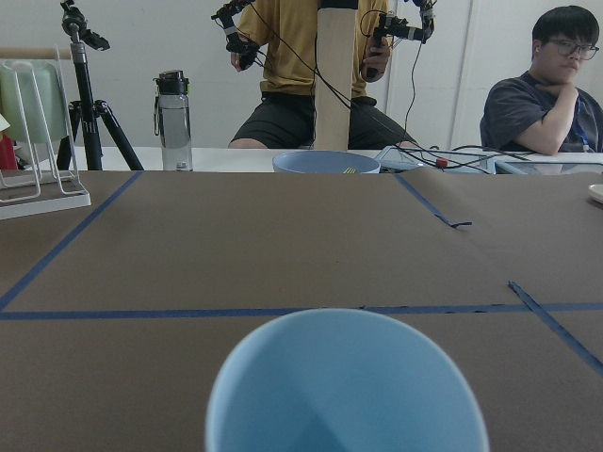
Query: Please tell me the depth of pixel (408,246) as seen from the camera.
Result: 444 millimetres or so.
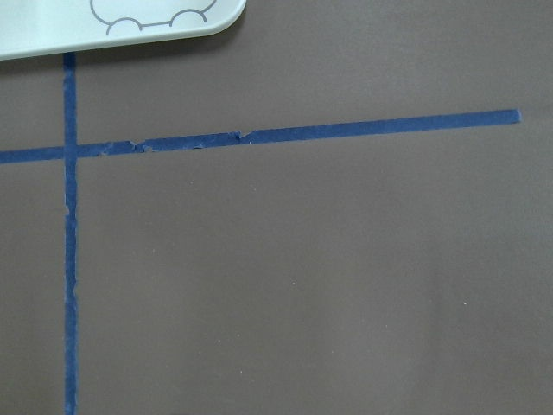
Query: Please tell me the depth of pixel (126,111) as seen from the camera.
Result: 302 millimetres or so.
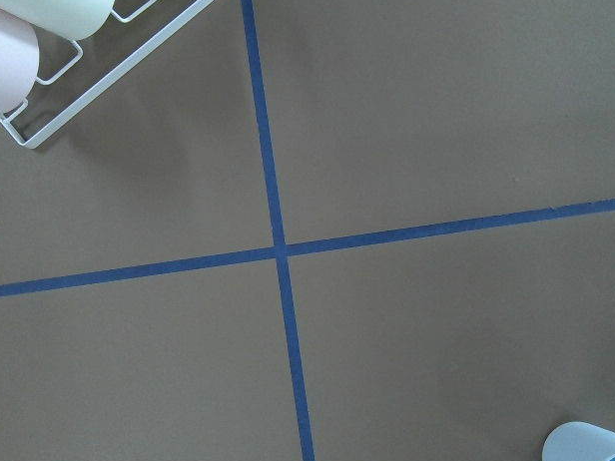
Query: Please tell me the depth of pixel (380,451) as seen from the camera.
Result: 386 millimetres or so.
